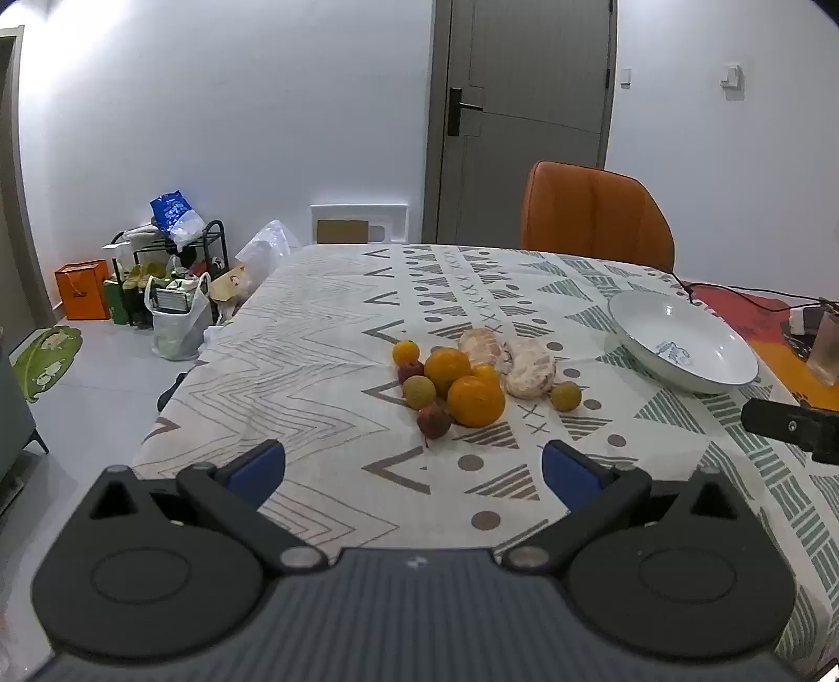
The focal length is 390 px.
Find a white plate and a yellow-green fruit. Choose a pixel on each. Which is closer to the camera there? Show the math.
White plate: at (677, 339), depth ≈ 41.7 cm
Yellow-green fruit: at (418, 389), depth ≈ 29.8 cm
Depths: 29.8 < 41.7
Closer: yellow-green fruit
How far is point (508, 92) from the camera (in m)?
1.45
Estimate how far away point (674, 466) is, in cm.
25.3
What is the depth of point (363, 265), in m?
0.55
